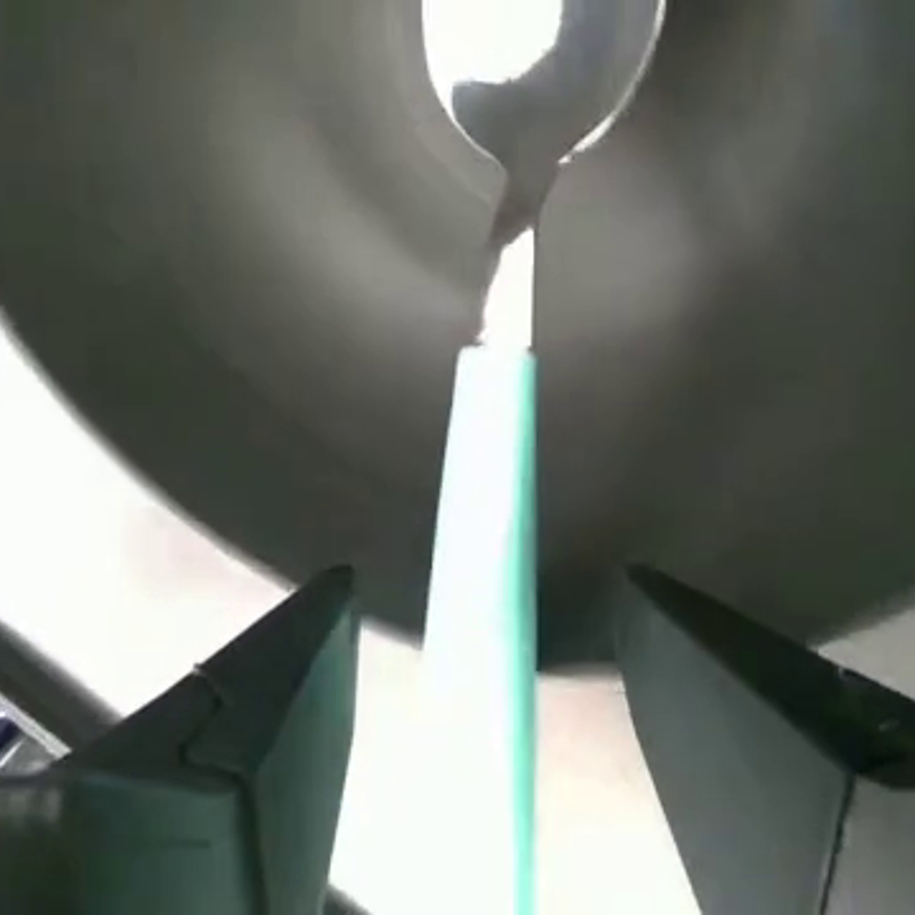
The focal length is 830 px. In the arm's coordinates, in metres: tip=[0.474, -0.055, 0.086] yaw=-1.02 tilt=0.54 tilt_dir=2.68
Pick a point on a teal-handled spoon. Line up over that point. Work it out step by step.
Teal-handled spoon: at (494, 512)
Where the gripper would land: (494, 608)
Error right in the image ≈ -0.004 m
Error up in the image ≈ 0.008 m
Image right, in the arm's axes = (cos(yaw), sin(yaw)) = (cos(-1.02), sin(-1.02)) = (0.523, -0.852)
Image up, in the arm's axes = (-sin(yaw), cos(yaw)) = (0.852, 0.523)
Move = error right × image right + error up × image up = -0.004 × (0.523, -0.852) + 0.008 × (0.852, 0.523) = (0.005, 0.008) m
New position = tip + move = (0.474, -0.055) + (0.005, 0.008) = (0.479, -0.047) m
Distance to move = √(0.005² + 0.008²) = 0.009 m
Lined up before moving (within 0.02 m)? 0.009 < 0.02, so yes
